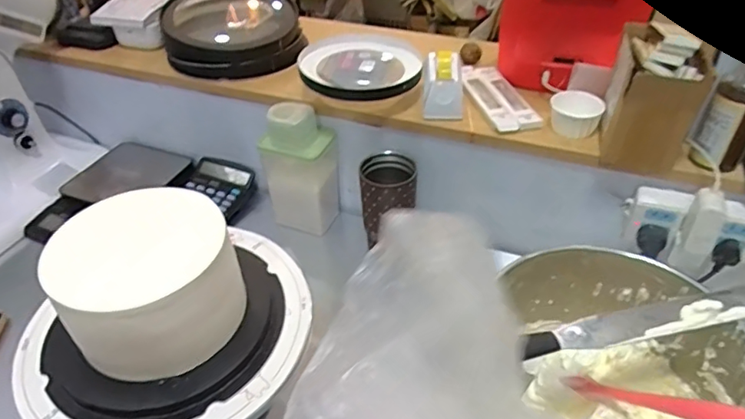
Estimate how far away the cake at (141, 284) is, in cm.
51.5
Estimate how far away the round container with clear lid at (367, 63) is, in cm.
81.2
